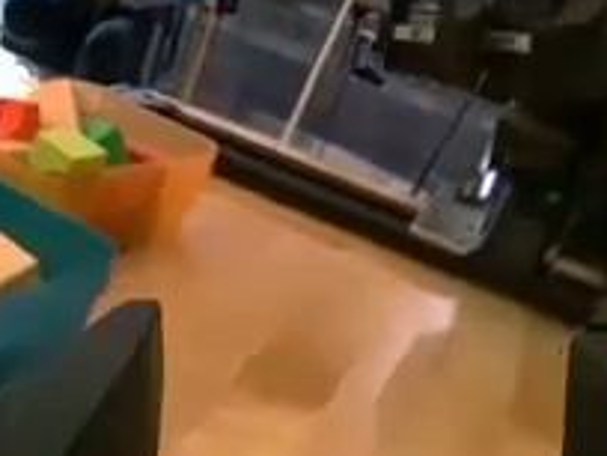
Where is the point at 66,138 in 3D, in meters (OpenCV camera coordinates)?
(-0.129, -0.049, 0.514)

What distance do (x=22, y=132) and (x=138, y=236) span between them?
101 millimetres

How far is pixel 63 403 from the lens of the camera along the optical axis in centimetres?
7.8

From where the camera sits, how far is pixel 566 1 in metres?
0.594

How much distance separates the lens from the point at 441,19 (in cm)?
60.7

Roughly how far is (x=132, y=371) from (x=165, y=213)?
20.91 inches

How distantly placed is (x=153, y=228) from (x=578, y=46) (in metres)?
0.279

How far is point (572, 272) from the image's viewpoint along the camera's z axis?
2.619 ft

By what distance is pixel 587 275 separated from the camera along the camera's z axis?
814mm

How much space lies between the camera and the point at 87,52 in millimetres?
2321

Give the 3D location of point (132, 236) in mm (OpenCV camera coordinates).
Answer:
(-106, 5, 590)

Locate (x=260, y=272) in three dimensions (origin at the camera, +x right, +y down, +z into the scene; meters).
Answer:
(-0.030, 0.029, 0.644)

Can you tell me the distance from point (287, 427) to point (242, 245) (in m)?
0.217

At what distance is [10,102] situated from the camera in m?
0.567

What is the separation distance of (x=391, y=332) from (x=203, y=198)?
0.197 meters

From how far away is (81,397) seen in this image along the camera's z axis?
7.9cm

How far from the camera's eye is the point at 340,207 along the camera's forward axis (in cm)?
78.8

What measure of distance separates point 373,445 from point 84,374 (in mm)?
419
